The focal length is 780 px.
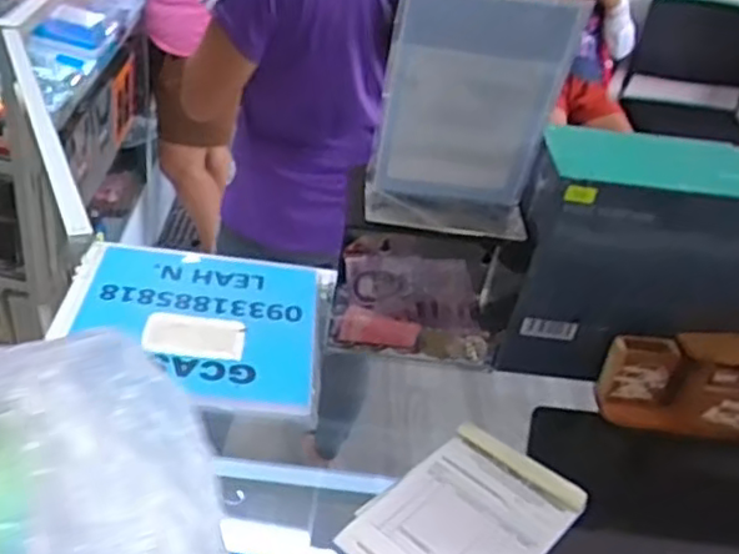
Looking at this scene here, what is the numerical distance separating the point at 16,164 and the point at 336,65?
1.856 ft

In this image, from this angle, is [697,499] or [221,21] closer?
[697,499]

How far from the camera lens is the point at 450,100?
0.58 m

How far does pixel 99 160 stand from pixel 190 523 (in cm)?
155.6

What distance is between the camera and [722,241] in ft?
2.04

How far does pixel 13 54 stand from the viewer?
41.27 inches

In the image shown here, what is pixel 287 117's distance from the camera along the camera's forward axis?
116.0 cm

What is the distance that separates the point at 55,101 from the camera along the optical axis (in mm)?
1366

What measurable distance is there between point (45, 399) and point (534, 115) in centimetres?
45.2

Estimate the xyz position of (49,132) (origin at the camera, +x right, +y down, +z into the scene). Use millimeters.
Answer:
(-370, -167, 877)

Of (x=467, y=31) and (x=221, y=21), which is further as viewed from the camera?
(x=221, y=21)

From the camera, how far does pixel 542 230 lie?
0.60 m

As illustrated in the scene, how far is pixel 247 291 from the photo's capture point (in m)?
0.73

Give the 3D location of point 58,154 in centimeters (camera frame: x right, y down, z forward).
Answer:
(-34.8, -13.8, 84.7)

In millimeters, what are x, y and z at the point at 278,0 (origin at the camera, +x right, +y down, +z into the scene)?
(-120, -366, 1028)

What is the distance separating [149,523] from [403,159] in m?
0.43

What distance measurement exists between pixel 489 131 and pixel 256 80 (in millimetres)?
633

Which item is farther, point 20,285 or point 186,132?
point 186,132

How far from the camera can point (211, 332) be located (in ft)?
2.19

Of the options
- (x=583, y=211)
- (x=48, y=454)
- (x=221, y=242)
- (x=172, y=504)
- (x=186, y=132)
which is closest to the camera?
(x=48, y=454)

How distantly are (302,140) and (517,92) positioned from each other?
0.65 m

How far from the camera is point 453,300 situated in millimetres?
693

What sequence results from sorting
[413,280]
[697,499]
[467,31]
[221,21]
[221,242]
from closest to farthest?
[467,31] < [413,280] < [697,499] < [221,21] < [221,242]
